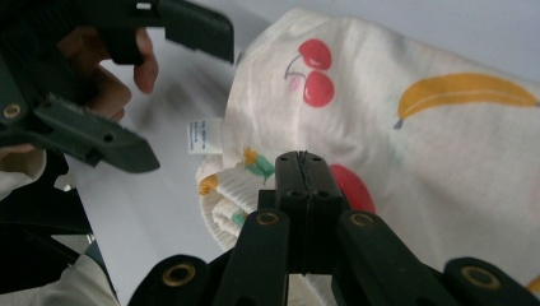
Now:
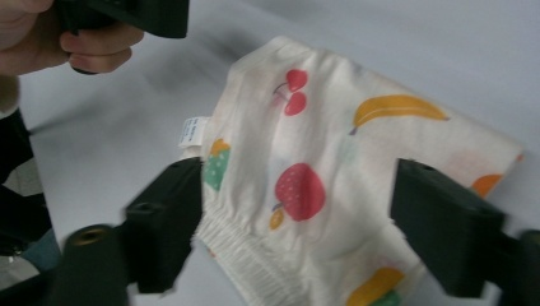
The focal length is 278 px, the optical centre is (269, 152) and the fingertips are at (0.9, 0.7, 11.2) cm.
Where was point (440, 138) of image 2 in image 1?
[527, 133]
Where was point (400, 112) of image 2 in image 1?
[465, 98]
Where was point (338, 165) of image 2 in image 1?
[386, 170]
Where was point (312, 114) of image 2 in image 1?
[343, 104]
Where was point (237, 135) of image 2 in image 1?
[256, 140]
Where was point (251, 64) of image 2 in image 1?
[259, 48]
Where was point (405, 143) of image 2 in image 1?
[474, 141]
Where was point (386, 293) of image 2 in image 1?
out of view
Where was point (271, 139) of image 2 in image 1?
[297, 140]
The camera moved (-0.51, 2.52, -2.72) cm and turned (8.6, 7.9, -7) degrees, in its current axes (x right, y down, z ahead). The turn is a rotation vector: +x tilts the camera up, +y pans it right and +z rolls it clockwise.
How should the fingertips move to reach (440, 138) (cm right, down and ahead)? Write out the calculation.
Match in image 1: (527, 133)
Lens distortion: small
Without the rotation = (527, 133) rotated by (-8.6, -7.9, 7) degrees = (463, 201)
Disparity in y = 201 − 138 = 63 px
Pixels from centre = 201 − 152 = 49 px
Depth = (focal length × move down − pixels from centre × move ahead) / disparity = (278 × 2.52 − 49 × (-2.72)) / 63 = (700.56 − (-133.28)) / 63 = 833.84 / 63 = 13.2 cm
Right of the camera = (x − centre x) × depth / focal length = (440 − 269) × 13.2 / 278 = 8.1 cm
Down from the camera = (y − centre y) × depth / focal length = (138 − 152) × 13.2 / 278 = -0.7 cm
Offset = (right, down, depth) − fingertips = (8.1, -0.7, 13.2) − (0.9, 0.7, 11.2) = (7.2, -1.4, 2.0) cm
Between the fingers? no
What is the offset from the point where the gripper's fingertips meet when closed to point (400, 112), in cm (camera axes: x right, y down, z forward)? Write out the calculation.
Match in image 1: (465, 98)
Lens distortion: small
Without the rotation = (465, 98) rotated by (-8.6, -7.9, 7) degrees = (413, 163)
Disparity in y = 163 − 112 = 51 px
Pixels from centre = 163 − 152 = 11 px
Depth = (focal length × move down − pixels from centre × move ahead) / disparity = (278 × 2.52 − 11 × (-2.72)) / 51 = (700.56 − (-29.92)) / 51 = 730.48 / 51 = 14.3 cm
Right of the camera = (x − centre x) × depth / focal length = (400 − 269) × 14.3 / 278 = 6.7 cm
Down from the camera = (y − centre y) × depth / focal length = (112 − 152) × 14.3 / 278 = -2.1 cm
Offset = (right, down, depth) − fingertips = (6.7, -2.1, 14.3) − (0.9, 0.7, 11.2) = (5.8, -2.8, 3.1) cm
Between the fingers? no
